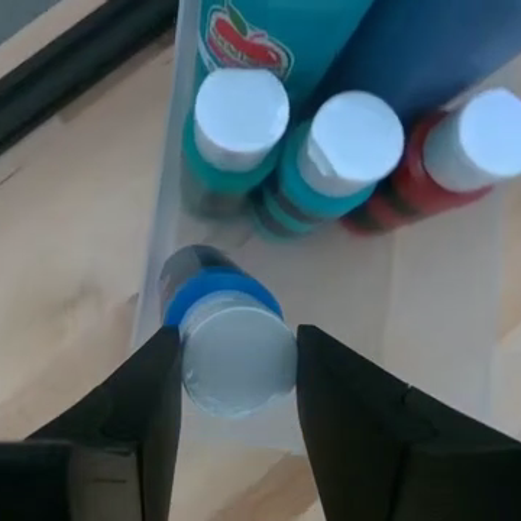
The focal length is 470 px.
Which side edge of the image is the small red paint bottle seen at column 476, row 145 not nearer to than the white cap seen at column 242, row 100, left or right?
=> Left
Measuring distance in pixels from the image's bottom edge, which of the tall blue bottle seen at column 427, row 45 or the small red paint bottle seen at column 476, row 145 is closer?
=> The small red paint bottle
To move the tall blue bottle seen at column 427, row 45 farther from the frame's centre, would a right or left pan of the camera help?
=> Left
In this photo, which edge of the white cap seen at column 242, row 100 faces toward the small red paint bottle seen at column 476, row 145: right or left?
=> Right
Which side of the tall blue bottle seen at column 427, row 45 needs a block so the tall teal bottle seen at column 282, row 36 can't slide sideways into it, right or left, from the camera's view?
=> Left
